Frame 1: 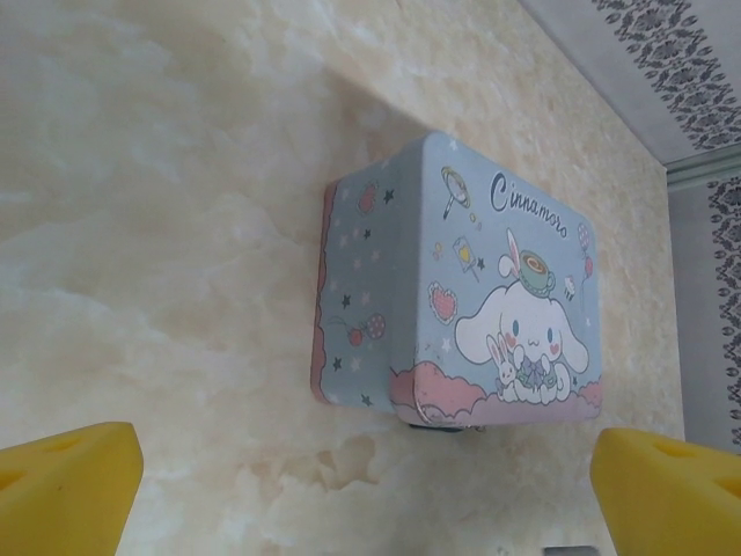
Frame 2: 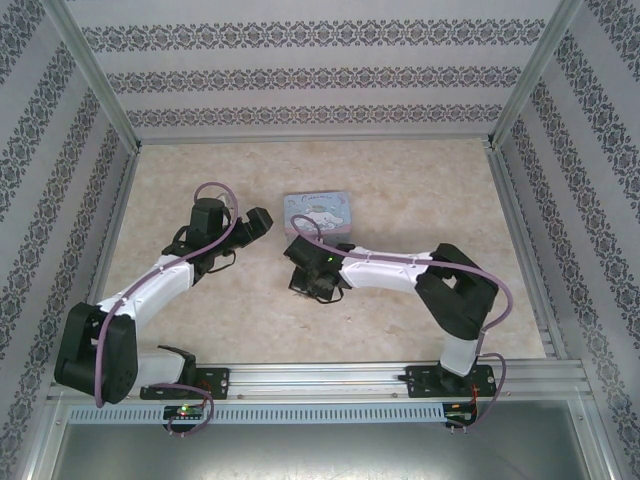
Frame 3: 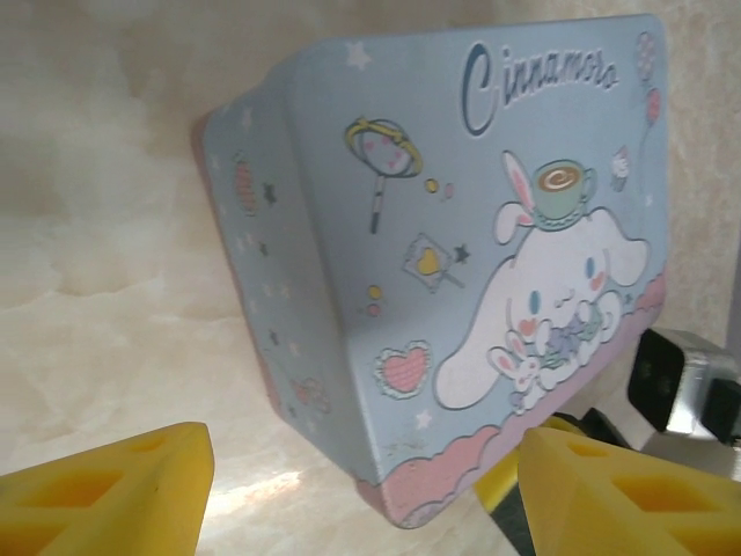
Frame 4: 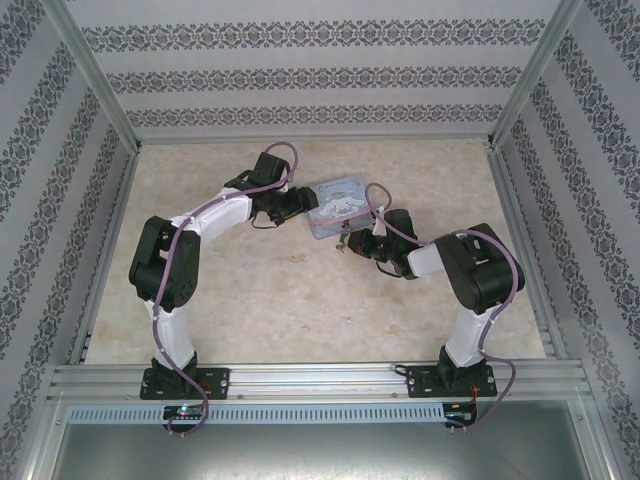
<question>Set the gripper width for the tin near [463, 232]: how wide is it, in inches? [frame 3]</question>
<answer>4.9</answer>
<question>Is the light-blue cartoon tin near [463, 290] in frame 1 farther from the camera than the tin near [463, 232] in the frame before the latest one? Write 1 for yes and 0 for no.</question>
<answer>1</answer>
